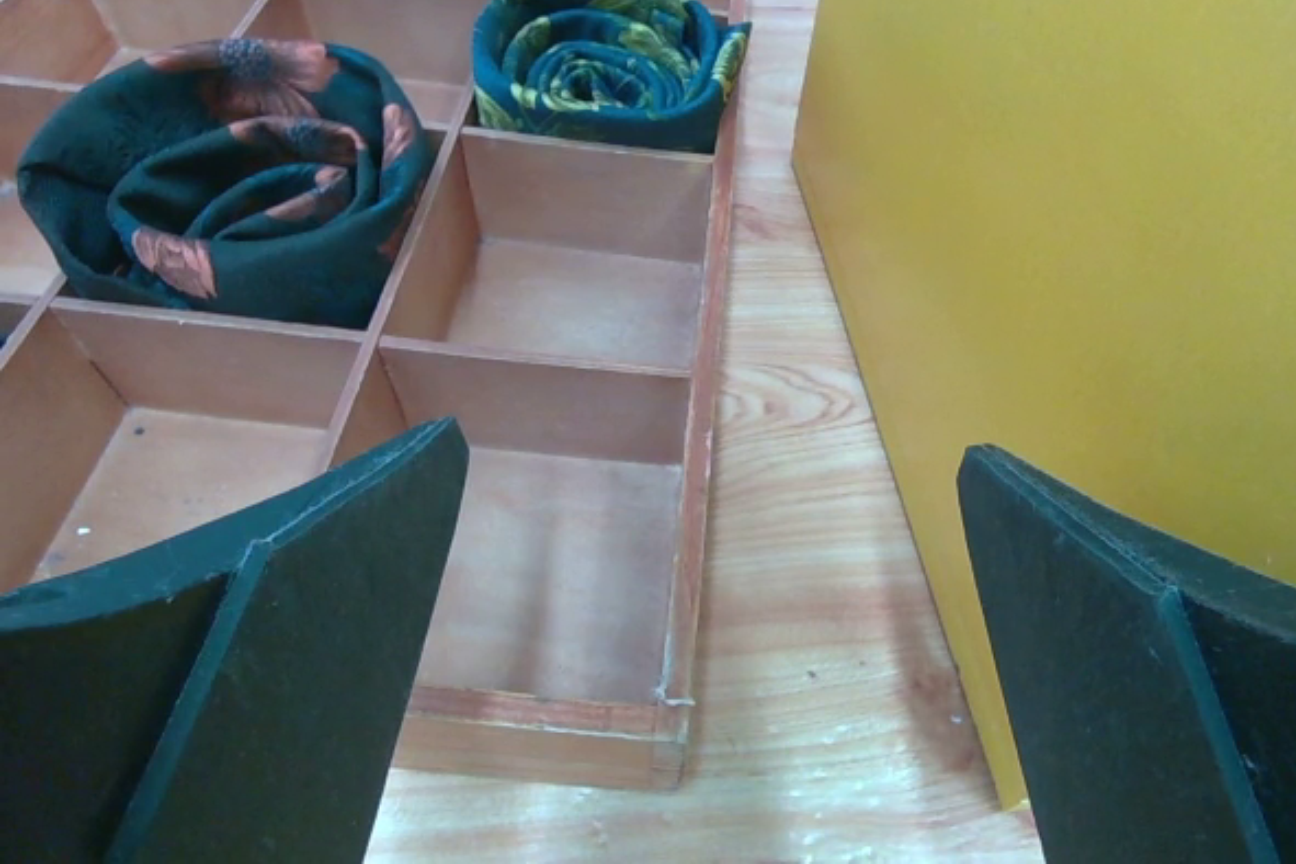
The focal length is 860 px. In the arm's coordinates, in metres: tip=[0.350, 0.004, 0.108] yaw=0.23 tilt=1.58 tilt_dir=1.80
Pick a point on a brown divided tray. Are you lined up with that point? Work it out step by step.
Brown divided tray: pixel (702, 404)
Where the gripper would land, going straight down: (698, 570)
Gap right in the picture: about 0.001 m
Gap up in the picture: about 0.046 m
Picture right, in the arm's axes = (cos(yaw), sin(yaw)) = (cos(0.23), sin(0.23)) = (0.974, 0.228)
Picture up, in the arm's axes = (-sin(yaw), cos(yaw)) = (-0.228, 0.974)
Move = gap right * picture right + gap up * picture up = 0.001 * (0.974, 0.228) + 0.046 * (-0.228, 0.974) = (-0.010, 0.045) m
Goal = tip + move = (0.350, 0.004) + (-0.010, 0.045) = (0.340, 0.049) m
Distance to move = sqrt((-0.010)^2 + 0.045^2) = 0.046 m
Lined up (within 0.02 m)? 0.046 >= 0.02, so no
